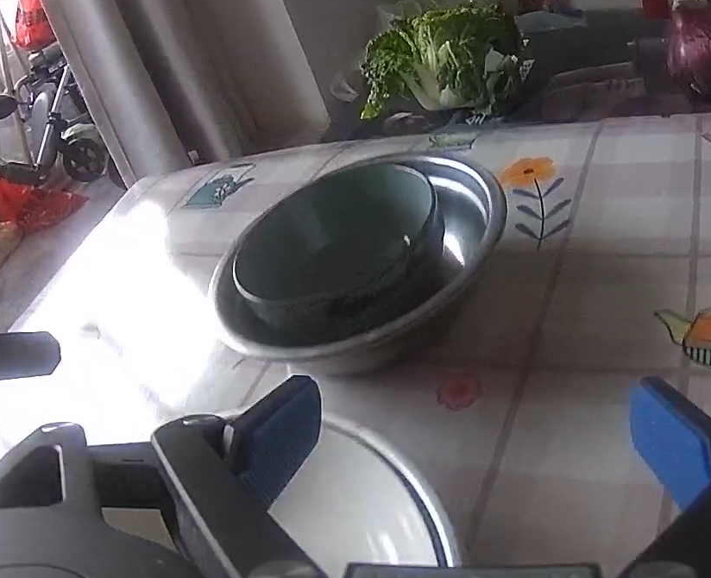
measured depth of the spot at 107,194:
207.8cm.
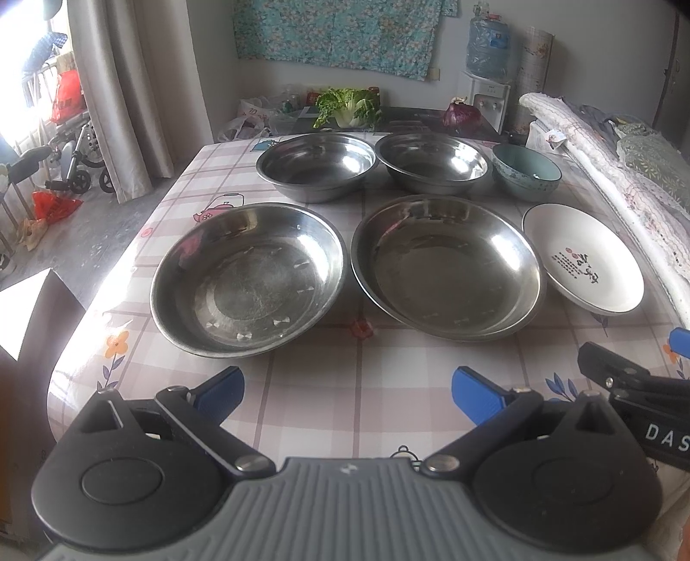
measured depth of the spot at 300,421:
23.1cm.
